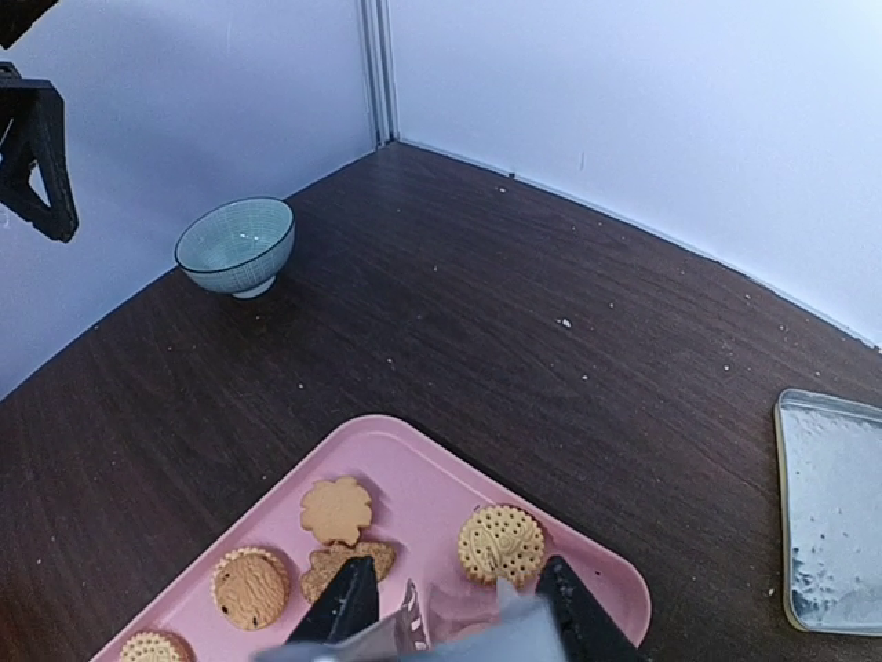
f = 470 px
Prompt: gripper too close to the ruffled tan cookie at <250, 582>. which way should it move sideways, left or right?
Response: right

Prompt: I'm trying to figure out which is closer to the gripper's fingertips, the tan swirl cookie at <335, 513> or the bowl at <218, 237>. Which is it?
Response: the tan swirl cookie

Prompt: If the bowl at <218, 237> were pushed to the ruffled tan cookie at <250, 582>, would it move closer to the viewer or farther from the viewer?
Response: closer

Prompt: Hey, if I want the gripper to line up with the ruffled tan cookie at <250, 582>, should it head down or up in the picture?
Response: down

